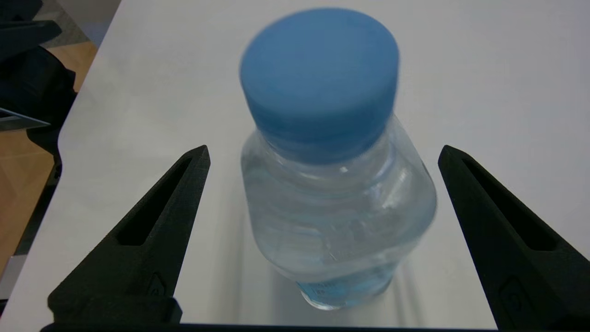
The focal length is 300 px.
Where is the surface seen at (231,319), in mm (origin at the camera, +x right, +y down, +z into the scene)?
(-44, 102, 200)

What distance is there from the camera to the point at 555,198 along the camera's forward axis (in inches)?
8.81

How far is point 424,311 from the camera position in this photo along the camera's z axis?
192mm

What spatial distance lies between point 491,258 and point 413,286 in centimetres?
12.7

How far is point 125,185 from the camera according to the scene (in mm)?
264

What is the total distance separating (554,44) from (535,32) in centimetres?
2.5

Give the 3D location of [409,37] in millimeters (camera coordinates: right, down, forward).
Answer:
(133, -152, 345)

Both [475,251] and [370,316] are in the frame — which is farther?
[370,316]

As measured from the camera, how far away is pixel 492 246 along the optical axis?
0.288 ft

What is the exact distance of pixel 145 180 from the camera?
26.6 centimetres

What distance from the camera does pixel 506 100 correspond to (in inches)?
11.04

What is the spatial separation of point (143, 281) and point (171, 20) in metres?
0.422

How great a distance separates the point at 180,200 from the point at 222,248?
0.144 meters

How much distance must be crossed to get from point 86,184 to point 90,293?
9.80 inches

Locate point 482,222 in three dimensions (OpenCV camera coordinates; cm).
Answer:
(5.9, 1.7, 9.3)

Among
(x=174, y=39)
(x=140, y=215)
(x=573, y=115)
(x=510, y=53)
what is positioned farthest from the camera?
(x=174, y=39)

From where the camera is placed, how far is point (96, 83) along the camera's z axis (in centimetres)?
34.2

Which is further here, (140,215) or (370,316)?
(370,316)

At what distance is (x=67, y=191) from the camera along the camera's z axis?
264mm

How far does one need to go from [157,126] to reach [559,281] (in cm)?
31.2

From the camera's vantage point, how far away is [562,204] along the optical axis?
0.220 meters

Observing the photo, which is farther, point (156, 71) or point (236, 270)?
point (156, 71)

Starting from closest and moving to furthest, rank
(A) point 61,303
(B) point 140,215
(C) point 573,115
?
(A) point 61,303 < (B) point 140,215 < (C) point 573,115
